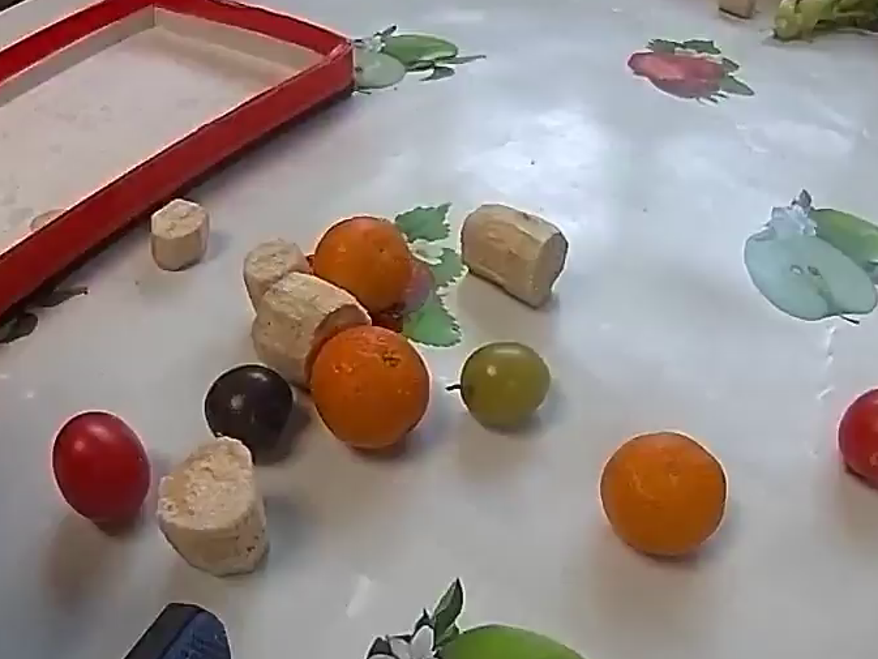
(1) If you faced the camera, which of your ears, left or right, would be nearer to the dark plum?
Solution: Right
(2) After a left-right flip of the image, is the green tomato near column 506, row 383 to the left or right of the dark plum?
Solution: Left
